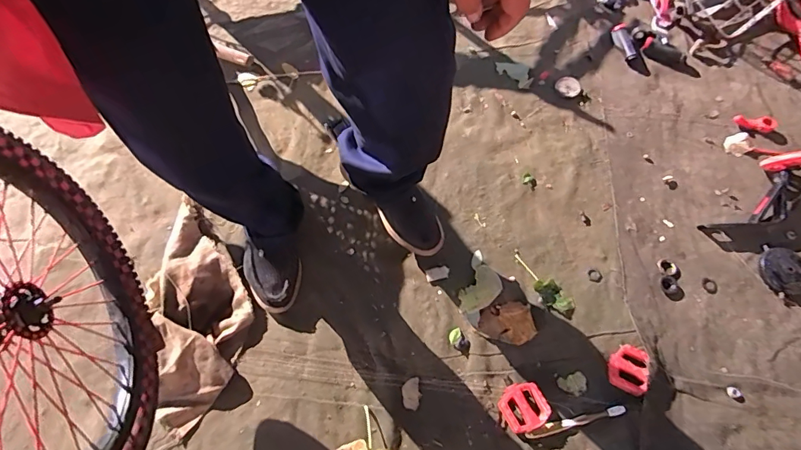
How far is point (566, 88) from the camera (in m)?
1.088
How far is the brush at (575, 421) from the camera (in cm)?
78.9
